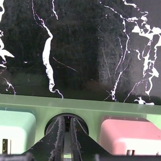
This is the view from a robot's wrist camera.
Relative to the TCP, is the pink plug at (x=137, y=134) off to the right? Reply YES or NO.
YES
